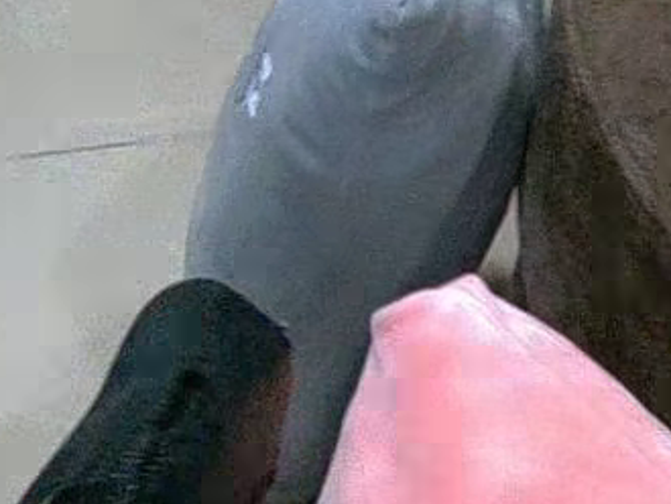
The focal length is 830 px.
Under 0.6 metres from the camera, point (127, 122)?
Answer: no
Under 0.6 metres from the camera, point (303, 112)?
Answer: yes
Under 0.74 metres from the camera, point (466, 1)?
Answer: yes
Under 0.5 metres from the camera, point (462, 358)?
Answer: yes
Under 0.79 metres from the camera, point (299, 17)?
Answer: yes
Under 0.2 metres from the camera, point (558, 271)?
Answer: no
